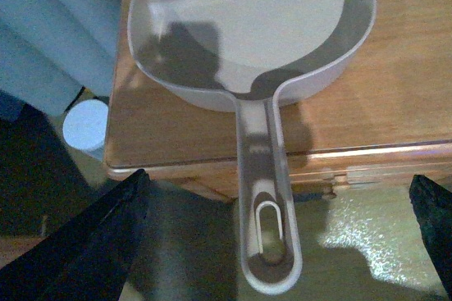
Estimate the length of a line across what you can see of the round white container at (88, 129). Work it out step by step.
True size: about 11.4 cm
Edges: (81, 151), (87, 99)
Size in pixels = sqrt((87 - 81)^2 + (151 - 99)^2) = 52 px
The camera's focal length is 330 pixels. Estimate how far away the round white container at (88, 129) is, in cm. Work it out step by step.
Distance = focal length * true size / size in pixels = 330 * 11.4 / 52 = 72.3 cm
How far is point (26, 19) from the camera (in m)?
0.53
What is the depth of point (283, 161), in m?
0.20
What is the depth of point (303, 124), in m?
0.29
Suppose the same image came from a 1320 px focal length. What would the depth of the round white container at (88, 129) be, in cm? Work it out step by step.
Distance = focal length * true size / size in pixels = 1320 * 11.4 / 52 = 289.4 cm
